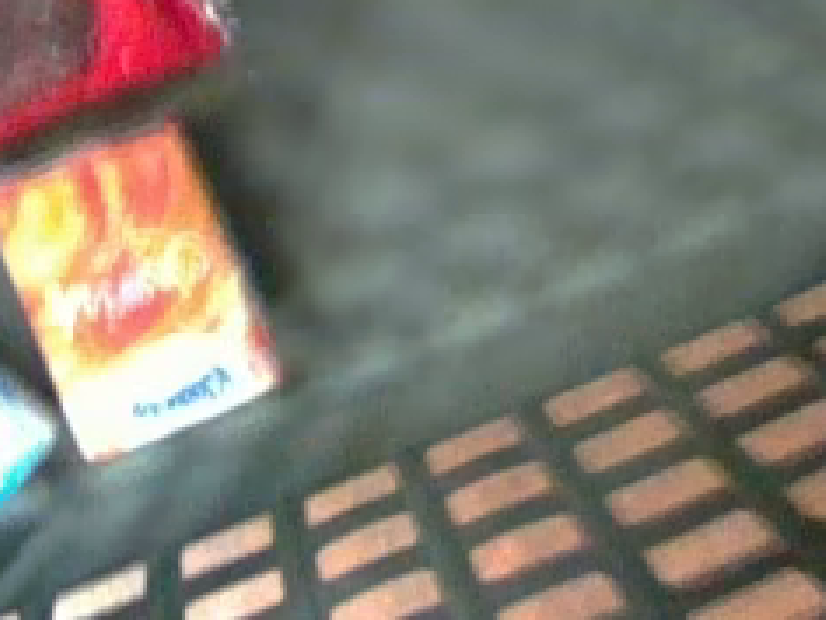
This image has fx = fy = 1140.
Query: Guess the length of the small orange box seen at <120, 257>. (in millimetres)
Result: 77
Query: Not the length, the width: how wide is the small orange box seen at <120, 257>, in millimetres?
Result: 53
